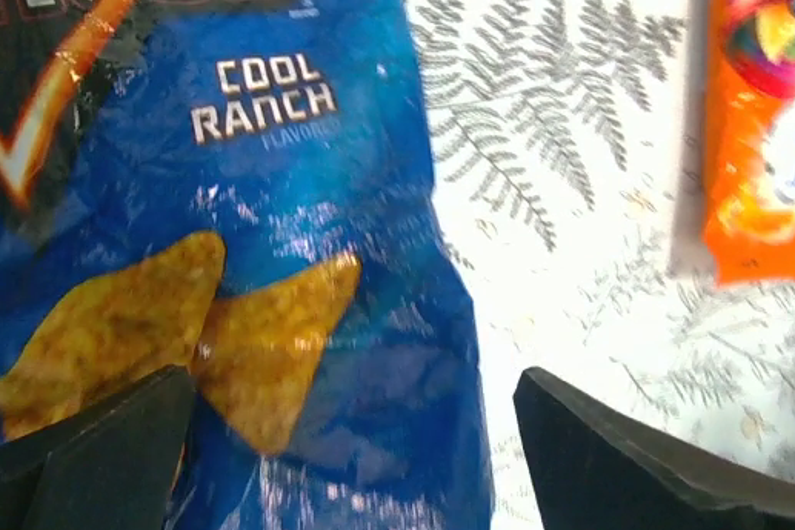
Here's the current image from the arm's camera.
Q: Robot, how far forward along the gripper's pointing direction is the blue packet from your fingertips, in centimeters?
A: 3.2 cm
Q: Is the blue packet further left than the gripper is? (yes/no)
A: yes
